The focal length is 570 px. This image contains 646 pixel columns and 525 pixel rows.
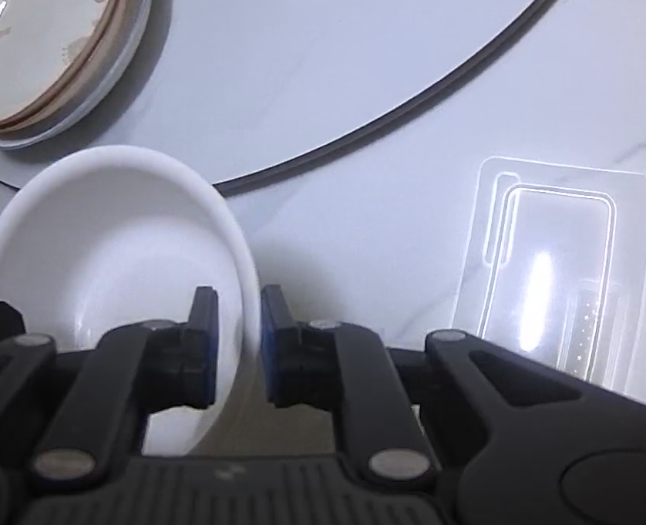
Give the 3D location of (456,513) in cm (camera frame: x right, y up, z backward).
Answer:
(1.5, -2.7, -5.6)

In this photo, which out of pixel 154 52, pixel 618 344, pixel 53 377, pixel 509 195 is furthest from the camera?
pixel 154 52

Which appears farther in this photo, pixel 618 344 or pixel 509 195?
pixel 509 195

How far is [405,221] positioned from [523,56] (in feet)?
0.389

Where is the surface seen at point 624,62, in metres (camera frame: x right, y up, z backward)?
(0.179, 0.105, -0.284)

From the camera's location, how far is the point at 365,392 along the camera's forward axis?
0.266 ft

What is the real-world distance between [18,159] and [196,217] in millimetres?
304

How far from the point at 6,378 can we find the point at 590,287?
10.77 inches

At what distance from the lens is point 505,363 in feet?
0.315

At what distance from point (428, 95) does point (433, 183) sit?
0.049 m

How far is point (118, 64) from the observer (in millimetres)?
334

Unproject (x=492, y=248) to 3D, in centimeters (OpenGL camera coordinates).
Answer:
(9.1, 0.5, -29.7)

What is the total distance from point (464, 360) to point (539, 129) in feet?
0.782

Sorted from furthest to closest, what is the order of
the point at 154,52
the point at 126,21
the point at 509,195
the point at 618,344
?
the point at 154,52
the point at 126,21
the point at 509,195
the point at 618,344

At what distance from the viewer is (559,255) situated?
0.934 ft

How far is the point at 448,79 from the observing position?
0.991ft

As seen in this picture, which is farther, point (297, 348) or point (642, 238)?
point (642, 238)

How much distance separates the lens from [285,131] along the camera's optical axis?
0.325 meters

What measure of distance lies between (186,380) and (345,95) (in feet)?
0.821

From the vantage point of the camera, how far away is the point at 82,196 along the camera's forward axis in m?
0.177

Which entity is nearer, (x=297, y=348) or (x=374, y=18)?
(x=297, y=348)

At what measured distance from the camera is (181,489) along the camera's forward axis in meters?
0.055

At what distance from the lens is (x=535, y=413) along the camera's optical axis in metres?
0.073
